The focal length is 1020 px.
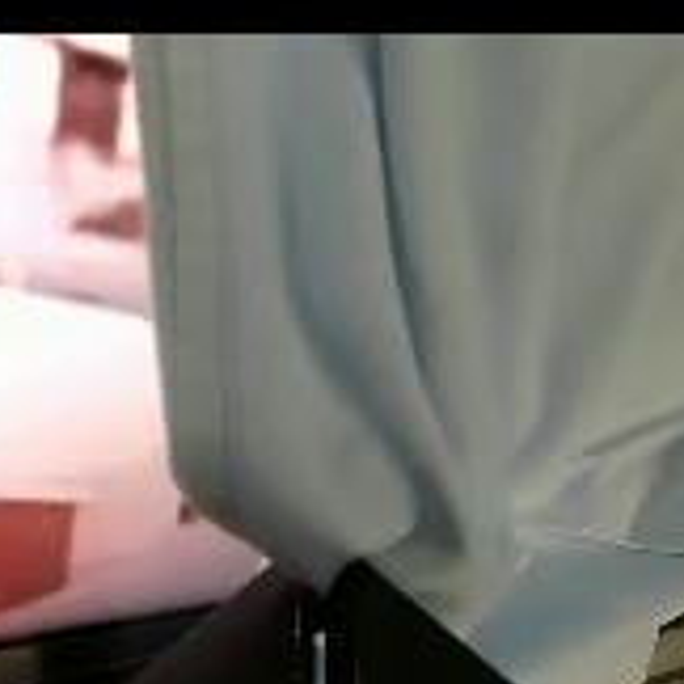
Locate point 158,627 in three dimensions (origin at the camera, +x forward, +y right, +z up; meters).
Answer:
(0.243, -0.045, -0.070)

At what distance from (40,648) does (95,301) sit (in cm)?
9.0

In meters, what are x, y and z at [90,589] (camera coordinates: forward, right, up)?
(0.225, -0.057, -0.056)

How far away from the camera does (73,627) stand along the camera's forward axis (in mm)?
229

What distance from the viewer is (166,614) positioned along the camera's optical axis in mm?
245

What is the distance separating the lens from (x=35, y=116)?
6.49 inches

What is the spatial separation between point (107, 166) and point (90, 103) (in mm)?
12

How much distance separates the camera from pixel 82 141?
171 mm

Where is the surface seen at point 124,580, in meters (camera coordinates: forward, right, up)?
(0.230, -0.050, -0.055)

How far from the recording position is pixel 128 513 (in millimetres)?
220

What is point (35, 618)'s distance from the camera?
8.71 inches

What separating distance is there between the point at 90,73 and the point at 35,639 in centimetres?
12.9

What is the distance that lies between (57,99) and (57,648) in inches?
5.08

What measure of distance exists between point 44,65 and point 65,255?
0.034m

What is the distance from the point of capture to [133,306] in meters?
0.192

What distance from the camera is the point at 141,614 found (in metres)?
0.240

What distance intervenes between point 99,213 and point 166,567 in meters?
0.095

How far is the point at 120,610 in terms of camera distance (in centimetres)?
23.5
